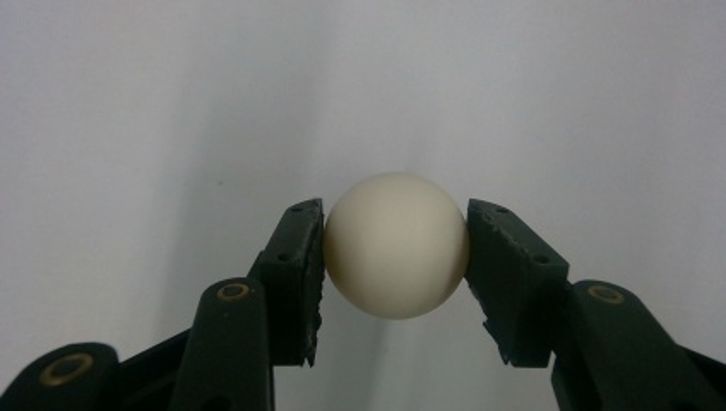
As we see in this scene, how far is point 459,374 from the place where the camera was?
0.525 ft

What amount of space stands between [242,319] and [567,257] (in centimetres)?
14.7

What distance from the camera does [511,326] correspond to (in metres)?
0.068

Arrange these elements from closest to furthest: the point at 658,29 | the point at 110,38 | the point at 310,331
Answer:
1. the point at 310,331
2. the point at 658,29
3. the point at 110,38

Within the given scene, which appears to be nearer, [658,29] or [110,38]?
[658,29]

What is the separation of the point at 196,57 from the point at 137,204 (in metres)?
0.076

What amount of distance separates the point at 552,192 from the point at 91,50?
9.01 inches

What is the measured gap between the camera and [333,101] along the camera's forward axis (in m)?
0.171

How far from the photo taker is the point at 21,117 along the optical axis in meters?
0.184

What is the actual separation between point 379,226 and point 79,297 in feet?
0.569

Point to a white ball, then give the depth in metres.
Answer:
(394, 245), 0.079 metres

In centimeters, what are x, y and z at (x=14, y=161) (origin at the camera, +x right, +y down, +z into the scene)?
(-17.3, -2.2, 18.3)

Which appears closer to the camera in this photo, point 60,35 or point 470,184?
point 470,184

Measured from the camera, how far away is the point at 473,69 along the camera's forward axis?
0.166 m

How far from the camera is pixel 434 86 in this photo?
0.167m

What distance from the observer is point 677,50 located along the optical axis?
159 millimetres

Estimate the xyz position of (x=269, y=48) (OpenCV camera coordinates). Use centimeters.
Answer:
(-4.4, -7.4, 17.5)

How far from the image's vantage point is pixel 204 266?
0.565 ft
